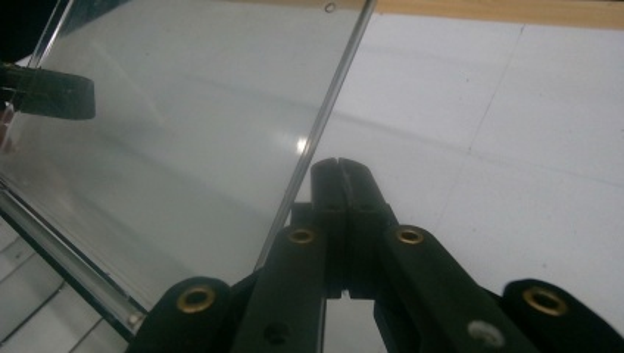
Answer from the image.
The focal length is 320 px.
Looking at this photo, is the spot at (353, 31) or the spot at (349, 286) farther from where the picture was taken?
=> spot at (353, 31)
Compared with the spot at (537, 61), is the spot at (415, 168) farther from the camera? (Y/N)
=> N
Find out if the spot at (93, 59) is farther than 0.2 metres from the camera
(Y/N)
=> Y
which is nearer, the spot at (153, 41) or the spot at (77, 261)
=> spot at (77, 261)
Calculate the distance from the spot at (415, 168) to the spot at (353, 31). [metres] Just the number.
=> 0.18
